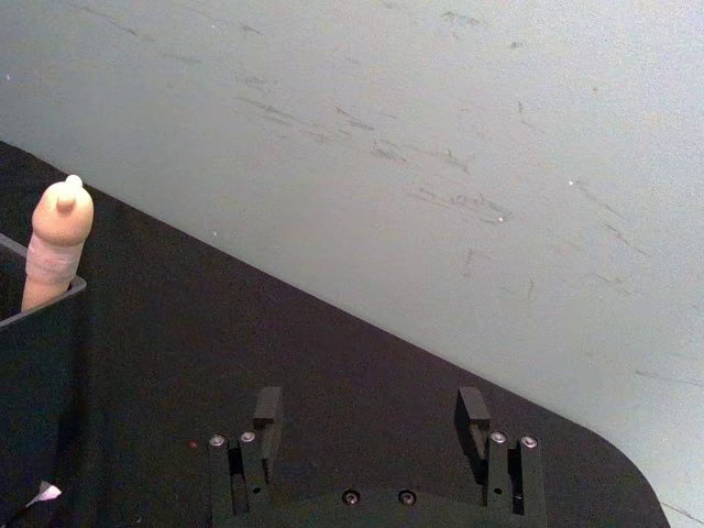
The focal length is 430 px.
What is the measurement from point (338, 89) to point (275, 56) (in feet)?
0.217

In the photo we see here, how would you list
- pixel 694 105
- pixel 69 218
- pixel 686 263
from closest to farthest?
1. pixel 69 218
2. pixel 694 105
3. pixel 686 263

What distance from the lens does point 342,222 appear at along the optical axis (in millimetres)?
431

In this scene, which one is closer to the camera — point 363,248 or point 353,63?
point 353,63

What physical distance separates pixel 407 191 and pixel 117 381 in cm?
27.9

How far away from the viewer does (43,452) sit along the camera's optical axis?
19.6 centimetres

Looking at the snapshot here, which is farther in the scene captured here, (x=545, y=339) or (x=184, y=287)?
(x=545, y=339)

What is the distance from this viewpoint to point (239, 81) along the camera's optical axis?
40.9cm

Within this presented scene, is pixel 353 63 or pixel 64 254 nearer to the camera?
pixel 64 254

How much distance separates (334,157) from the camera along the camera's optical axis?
409 millimetres

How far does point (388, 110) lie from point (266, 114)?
119 mm

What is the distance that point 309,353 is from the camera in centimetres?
37.3

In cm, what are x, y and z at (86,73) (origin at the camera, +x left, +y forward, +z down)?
(27.8, 45.2, -20.2)

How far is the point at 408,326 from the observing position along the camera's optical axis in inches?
17.72

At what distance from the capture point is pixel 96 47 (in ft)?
1.440

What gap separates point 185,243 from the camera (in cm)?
45.1

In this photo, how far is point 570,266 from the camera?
0.384 m

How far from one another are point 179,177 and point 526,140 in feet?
1.137

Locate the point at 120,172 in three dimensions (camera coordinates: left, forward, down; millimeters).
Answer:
(258, 485, -104)

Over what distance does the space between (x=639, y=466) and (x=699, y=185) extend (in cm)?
28.5

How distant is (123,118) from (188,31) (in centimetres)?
12.2

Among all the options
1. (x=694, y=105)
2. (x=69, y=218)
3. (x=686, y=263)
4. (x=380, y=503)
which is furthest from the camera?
(x=686, y=263)

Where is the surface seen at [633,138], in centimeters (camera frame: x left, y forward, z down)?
(-22.1, 33.5, -9.9)
